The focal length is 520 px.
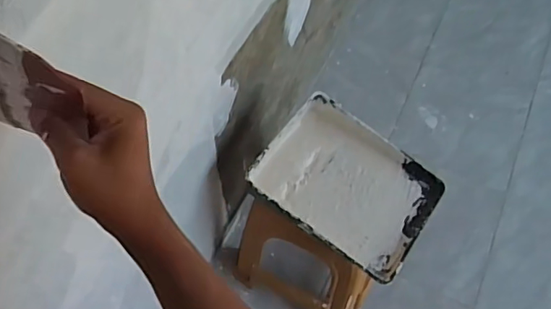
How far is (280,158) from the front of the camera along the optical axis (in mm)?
1089

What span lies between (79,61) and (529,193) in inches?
56.00

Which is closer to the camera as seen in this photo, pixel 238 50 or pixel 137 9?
pixel 137 9

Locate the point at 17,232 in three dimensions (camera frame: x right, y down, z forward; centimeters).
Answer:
(-27.0, 8.1, 54.5)

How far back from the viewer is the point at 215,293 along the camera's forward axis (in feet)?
1.242

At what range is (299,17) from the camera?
1223mm

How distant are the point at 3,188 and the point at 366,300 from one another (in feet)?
3.556

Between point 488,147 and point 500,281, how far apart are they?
451mm

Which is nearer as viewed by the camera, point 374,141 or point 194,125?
point 194,125

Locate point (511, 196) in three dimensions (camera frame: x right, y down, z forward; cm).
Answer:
(70.4, 12.6, 155.2)

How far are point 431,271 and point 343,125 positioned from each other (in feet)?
1.900

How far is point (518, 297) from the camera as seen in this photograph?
139.2cm

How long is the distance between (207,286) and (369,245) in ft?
2.274

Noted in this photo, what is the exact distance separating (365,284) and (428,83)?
30.70 inches

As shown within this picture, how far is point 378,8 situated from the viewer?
1.922 metres

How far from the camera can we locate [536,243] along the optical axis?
1450 mm

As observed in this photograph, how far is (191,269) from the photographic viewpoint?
14.87 inches

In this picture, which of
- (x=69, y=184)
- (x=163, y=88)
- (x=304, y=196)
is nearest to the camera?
(x=69, y=184)

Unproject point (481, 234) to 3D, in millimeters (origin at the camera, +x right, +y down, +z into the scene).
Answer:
(592, 229, 1492)

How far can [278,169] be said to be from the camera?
108.4 centimetres

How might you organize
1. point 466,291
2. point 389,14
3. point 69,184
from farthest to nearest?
point 389,14 > point 466,291 > point 69,184

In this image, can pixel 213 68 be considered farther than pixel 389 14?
No

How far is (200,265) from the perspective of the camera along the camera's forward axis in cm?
38.1
